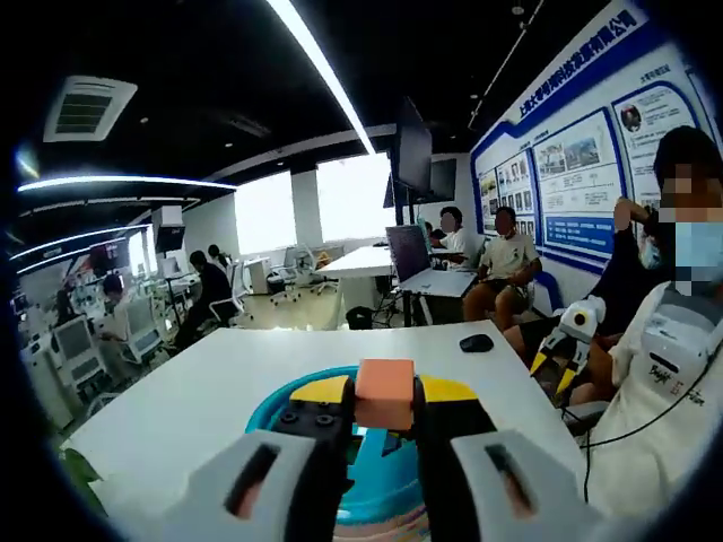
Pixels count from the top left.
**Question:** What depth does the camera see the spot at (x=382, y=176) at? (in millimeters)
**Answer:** The camera sees the spot at (x=382, y=176) at a depth of 4409 millimeters.

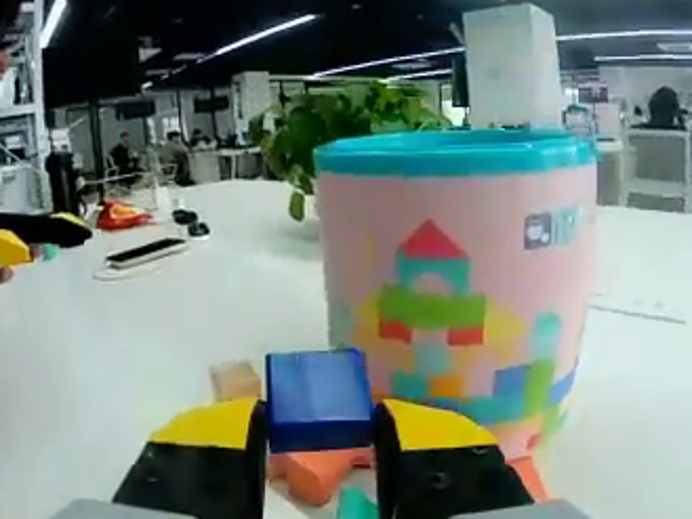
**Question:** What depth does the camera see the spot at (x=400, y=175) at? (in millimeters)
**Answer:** The camera sees the spot at (x=400, y=175) at a depth of 221 millimeters.

